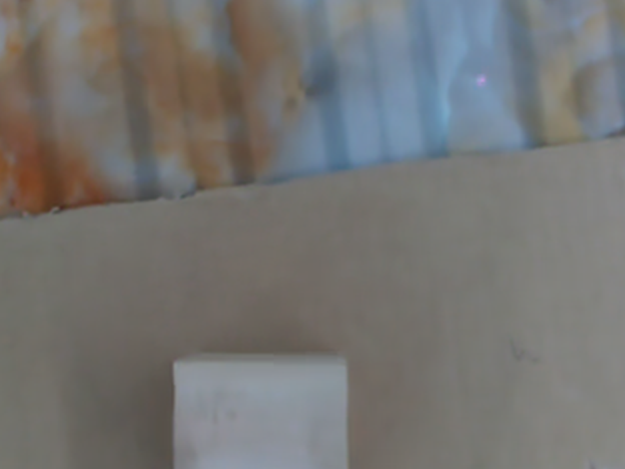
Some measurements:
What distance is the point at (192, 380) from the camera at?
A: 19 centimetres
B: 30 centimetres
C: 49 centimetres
B: 30 centimetres
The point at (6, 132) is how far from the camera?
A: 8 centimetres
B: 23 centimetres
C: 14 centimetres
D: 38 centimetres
D: 38 centimetres
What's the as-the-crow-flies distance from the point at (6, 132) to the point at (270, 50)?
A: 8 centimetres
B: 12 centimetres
B: 12 centimetres
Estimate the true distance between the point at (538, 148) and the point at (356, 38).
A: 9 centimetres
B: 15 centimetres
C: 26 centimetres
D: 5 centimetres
A: 9 centimetres
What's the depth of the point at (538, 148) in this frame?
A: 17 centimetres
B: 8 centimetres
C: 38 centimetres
C: 38 centimetres
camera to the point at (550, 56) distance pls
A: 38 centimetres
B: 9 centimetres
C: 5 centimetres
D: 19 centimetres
A: 38 centimetres
